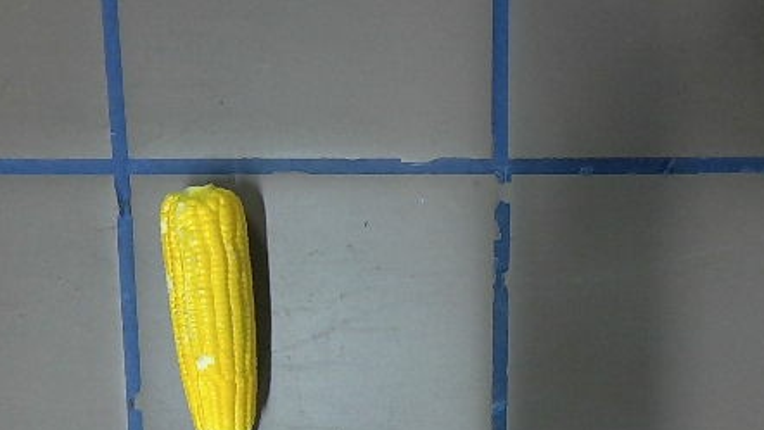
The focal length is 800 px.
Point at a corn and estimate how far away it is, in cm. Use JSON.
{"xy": [204, 235], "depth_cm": 46.8}
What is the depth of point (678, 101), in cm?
48.6
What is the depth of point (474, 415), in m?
0.520
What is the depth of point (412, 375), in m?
0.517
